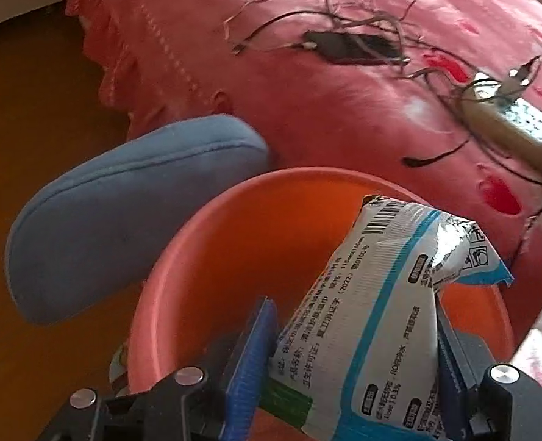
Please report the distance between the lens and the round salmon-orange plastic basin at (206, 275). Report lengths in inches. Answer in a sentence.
The round salmon-orange plastic basin at (206, 275) appears at a camera distance of 8.2 in.
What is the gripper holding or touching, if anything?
A crinkled plastic packet
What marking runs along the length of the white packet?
A blue stripe runs along the length of the white packet.
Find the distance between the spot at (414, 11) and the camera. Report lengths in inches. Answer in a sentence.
Relative to the camera, the spot at (414, 11) sits at a depth of 22.0 in.
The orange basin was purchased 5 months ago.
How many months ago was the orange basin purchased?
The orange basin was purchased 5 months ago.
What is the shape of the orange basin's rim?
Round
